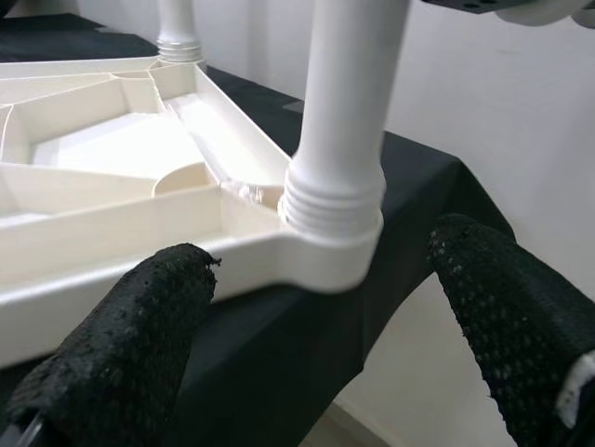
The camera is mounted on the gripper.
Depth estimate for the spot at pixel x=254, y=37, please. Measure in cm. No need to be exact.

Around 57 cm

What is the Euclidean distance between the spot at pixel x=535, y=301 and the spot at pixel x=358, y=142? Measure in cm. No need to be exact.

Around 13 cm

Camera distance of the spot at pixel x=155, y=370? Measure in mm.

Around 68 mm

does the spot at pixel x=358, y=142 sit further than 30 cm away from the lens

No

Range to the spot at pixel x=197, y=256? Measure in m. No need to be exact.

Around 0.09 m

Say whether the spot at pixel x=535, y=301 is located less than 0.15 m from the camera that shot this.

Yes

